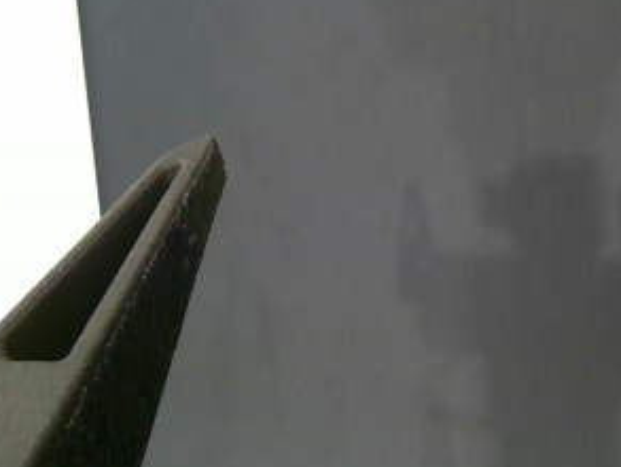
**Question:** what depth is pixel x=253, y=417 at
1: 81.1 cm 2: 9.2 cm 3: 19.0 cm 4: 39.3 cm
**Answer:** 4: 39.3 cm

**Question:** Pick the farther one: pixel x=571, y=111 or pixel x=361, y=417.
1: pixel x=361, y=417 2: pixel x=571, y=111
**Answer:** 1: pixel x=361, y=417

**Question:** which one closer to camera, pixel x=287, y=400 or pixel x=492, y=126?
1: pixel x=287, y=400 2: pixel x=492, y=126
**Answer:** 2: pixel x=492, y=126

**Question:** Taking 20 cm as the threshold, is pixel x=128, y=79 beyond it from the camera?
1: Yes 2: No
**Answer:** 1: Yes

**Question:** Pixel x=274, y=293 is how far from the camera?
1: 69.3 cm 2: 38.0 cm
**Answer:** 2: 38.0 cm

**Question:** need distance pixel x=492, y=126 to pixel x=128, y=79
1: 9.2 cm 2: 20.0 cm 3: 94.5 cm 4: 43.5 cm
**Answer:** 2: 20.0 cm

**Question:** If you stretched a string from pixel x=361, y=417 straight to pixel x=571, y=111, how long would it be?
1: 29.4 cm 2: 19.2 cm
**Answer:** 2: 19.2 cm

